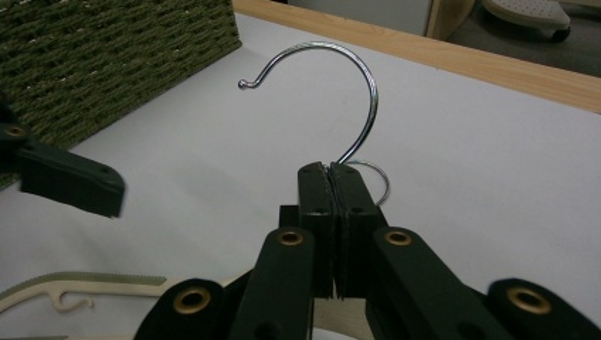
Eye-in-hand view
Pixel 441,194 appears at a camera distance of eight inches.
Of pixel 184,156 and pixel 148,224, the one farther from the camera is pixel 184,156.
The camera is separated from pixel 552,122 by ten inches.
